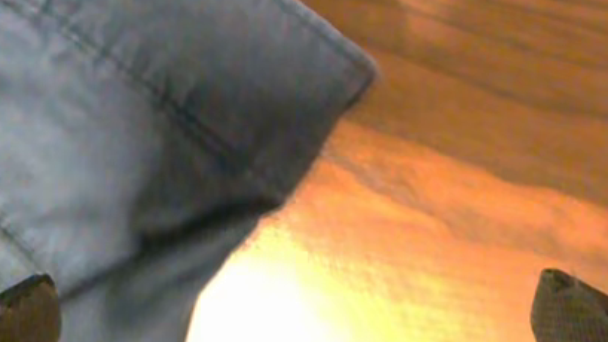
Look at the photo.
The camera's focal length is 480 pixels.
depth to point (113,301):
0.157 m
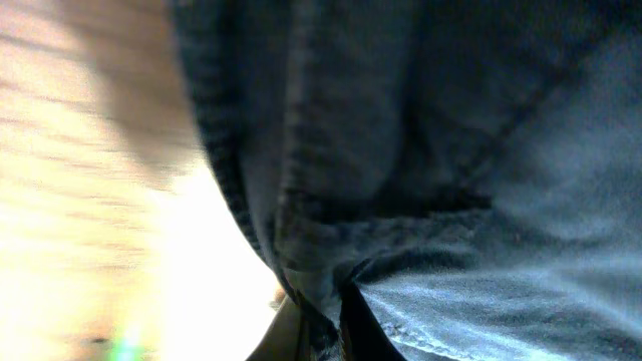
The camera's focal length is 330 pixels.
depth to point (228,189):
0.063 m
